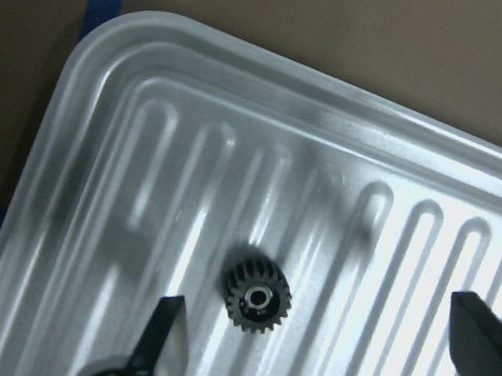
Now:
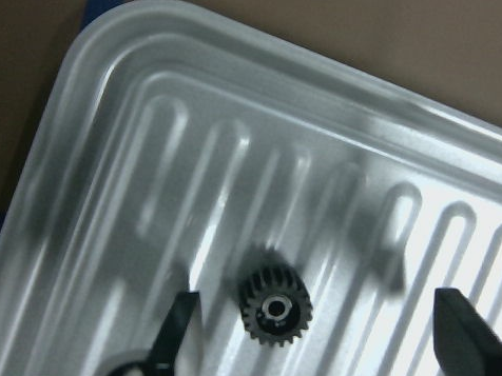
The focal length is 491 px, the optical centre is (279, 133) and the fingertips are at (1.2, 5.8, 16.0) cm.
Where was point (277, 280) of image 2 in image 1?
[259, 272]
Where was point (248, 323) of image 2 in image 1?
[231, 311]
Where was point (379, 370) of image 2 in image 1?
[353, 356]
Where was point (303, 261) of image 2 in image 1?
[283, 254]
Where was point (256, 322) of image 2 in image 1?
[239, 311]
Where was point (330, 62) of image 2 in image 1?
[310, 71]
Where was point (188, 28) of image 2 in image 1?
[179, 38]
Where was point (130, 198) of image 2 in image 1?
[123, 194]
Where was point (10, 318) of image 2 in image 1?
[8, 307]
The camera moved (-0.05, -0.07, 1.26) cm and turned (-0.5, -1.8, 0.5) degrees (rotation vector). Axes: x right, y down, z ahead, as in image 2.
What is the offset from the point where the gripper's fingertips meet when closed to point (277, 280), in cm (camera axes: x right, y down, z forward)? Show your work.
In image 1: (259, 272)
Lens distortion: small
With the camera's turn undone = (259, 272) rotated by (0.5, 1.8, -0.5) degrees = (276, 267)
Parallax in y = 267 - 280 = -13 px
Pixels from centre = 267 - 133 = 134 px
Depth = (focal length * move down - pixels from centre * move ahead) / parallax = (491 * (-0.07) - 134 * 1.26) / (-13) = (-34.37 - 168.84) / (-13) = -203.21 / (-13) = 15.6 cm
Right of the camera = (x - centre x) * depth / focal length = (277 - 279) * 15.6 / 491 = -0.1 cm
Down from the camera = (y - centre y) * depth / focal length = (280 - 133) * 15.6 / 491 = 4.7 cm
Offset = (right, down, depth) - fingertips = (-0.1, 4.7, 15.6) - (1.2, 5.8, 16.0) = (-1.3, -1.1, -0.4) cm
Between the fingers? maybe
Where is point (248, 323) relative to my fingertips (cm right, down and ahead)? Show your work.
In image 1: (231, 311)
Lens distortion: small
With the camera's turn undone = (231, 311) rotated by (0.5, 1.8, -0.5) degrees = (248, 306)
Parallax in y = 306 - 323 = -17 px
Pixels from centre = 306 - 133 = 173 px
Depth = (focal length * move down - pixels from centre * move ahead) / parallax = (491 * (-0.07) - 173 * 1.26) / (-17) = (-34.37 - 217.98) / (-17) = -252.35 / (-17) = 14.8 cm
Right of the camera = (x - centre x) * depth / focal length = (248 - 279) * 14.8 / 491 = -0.9 cm
Down from the camera = (y - centre y) * depth / focal length = (323 - 133) * 14.8 / 491 = 5.7 cm
Offset = (right, down, depth) - fingertips = (-0.9, 5.7, 14.8) - (1.2, 5.8, 16.0) = (-2.1, -0.1, -1.2) cm
Between the fingers? maybe
